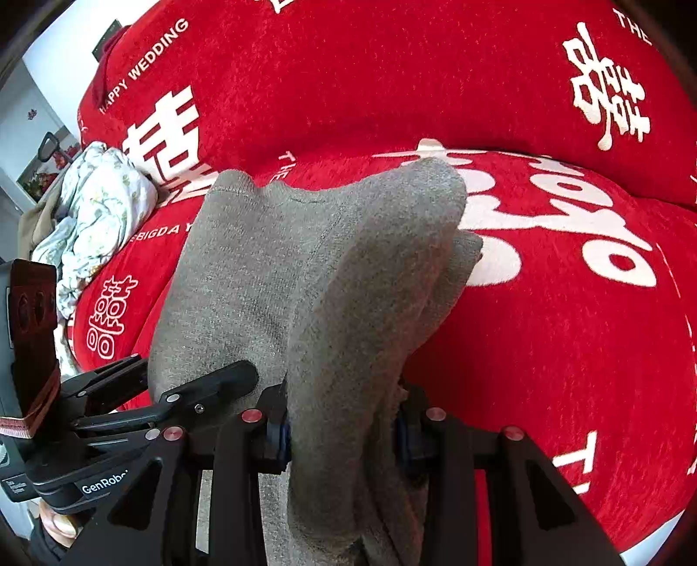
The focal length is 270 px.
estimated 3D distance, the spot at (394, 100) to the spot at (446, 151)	114 millimeters
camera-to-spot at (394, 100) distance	285 millimeters
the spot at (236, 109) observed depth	359 millimeters
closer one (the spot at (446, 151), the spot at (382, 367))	The spot at (382, 367)
